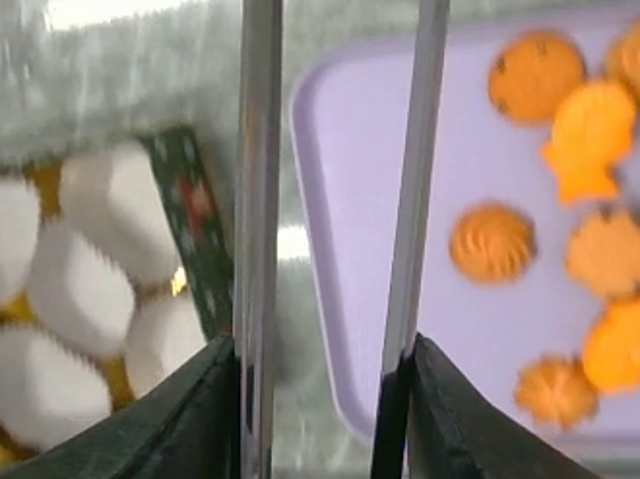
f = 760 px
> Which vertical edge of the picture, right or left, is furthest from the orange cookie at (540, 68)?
Left
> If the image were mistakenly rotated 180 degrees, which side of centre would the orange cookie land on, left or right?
Left
